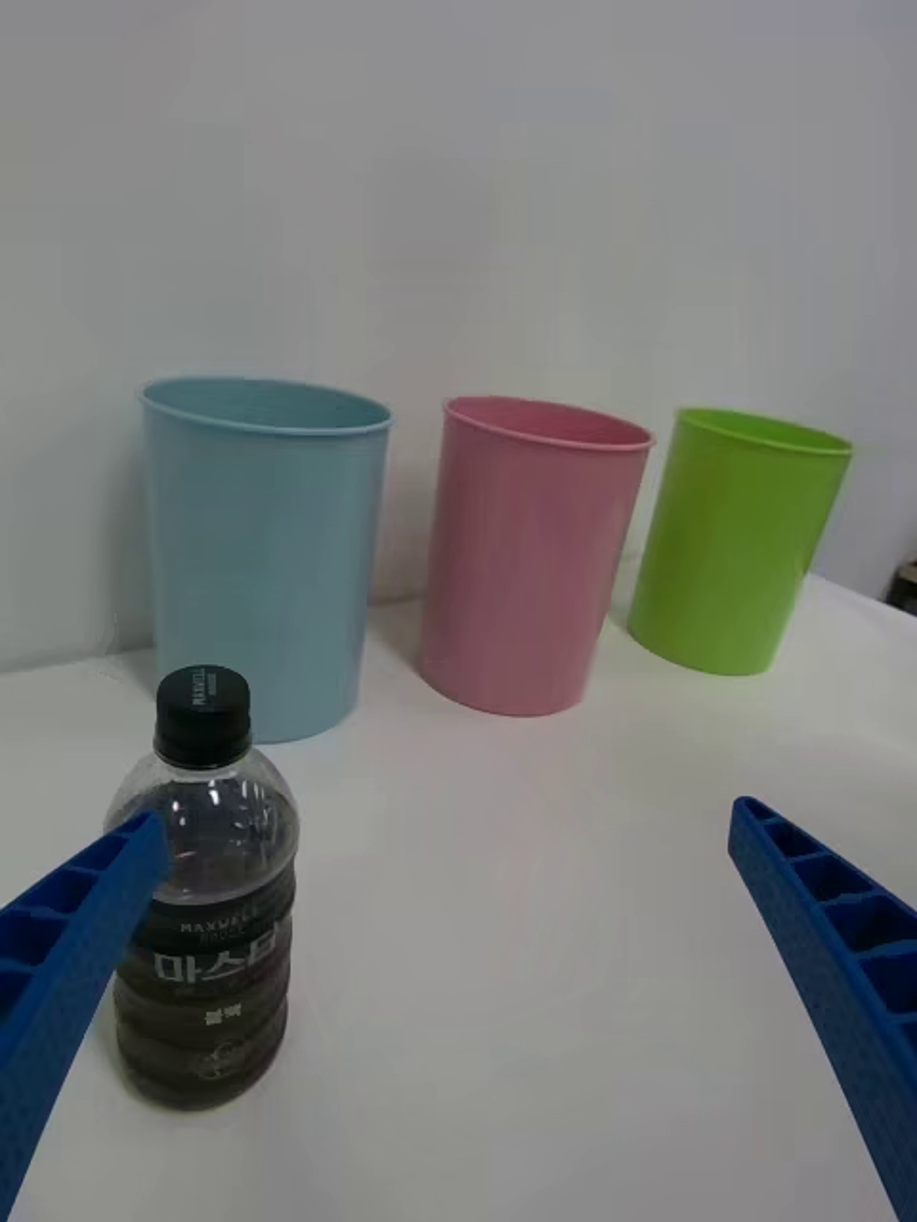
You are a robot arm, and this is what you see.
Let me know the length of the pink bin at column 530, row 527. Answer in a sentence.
From one end to the other, the pink bin at column 530, row 527 is roughly 10.6 inches.
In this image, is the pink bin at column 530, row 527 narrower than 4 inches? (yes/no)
no
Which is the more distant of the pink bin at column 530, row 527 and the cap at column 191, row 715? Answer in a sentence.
Ranking the pink bin at column 530, row 527 and the cap at column 191, row 715 by depth, the farther comes out as the pink bin.
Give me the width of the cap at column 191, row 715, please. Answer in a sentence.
The cap at column 191, row 715 has a width of 1.1 inches.
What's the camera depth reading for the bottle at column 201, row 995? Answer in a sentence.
Along the camera's viewing axis, the bottle at column 201, row 995 is 10.6 inches out.
